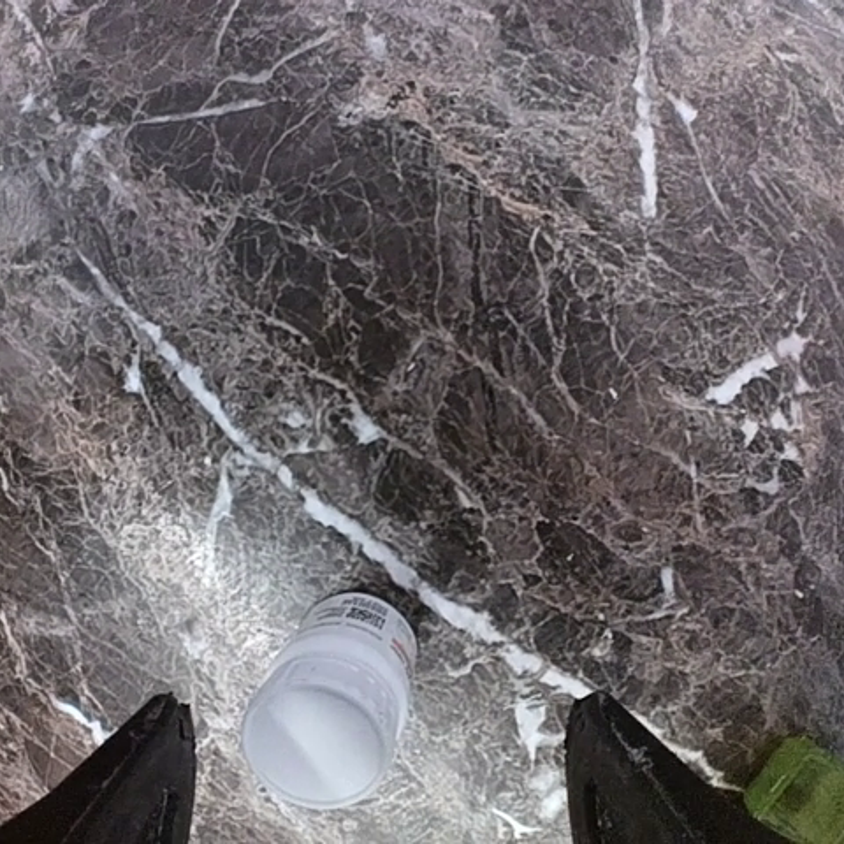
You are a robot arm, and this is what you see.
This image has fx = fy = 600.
<question>Suppose the container seen at x=827, y=800 and a cup placed at the exact middle of the image trade positions. Which way does the cup travel, right or left?</question>
<answer>Right</answer>
<question>From the camera's own point of view, is the container seen at x=827, y=800 toward its left or right?</question>
<answer>Right</answer>
